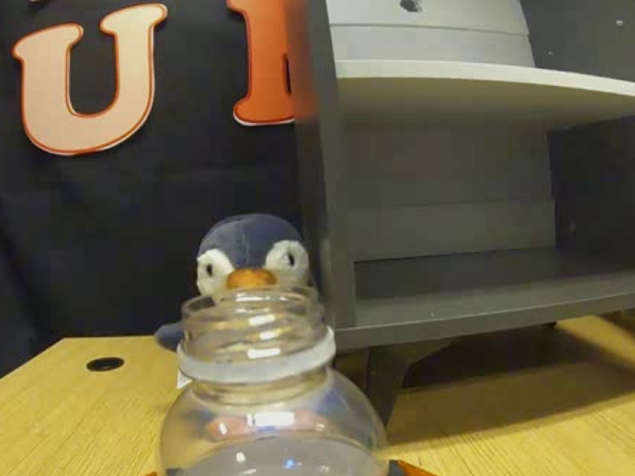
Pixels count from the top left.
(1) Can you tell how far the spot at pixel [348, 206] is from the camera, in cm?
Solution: about 31.3 cm
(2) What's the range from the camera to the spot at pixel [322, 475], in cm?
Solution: about 9.8 cm
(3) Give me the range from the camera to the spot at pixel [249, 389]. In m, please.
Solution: about 0.104 m
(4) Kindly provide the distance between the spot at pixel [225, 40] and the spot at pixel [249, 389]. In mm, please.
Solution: about 774 mm
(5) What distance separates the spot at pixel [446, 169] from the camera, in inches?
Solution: about 22.8 in
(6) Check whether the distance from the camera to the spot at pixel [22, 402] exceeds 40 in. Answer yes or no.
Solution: no
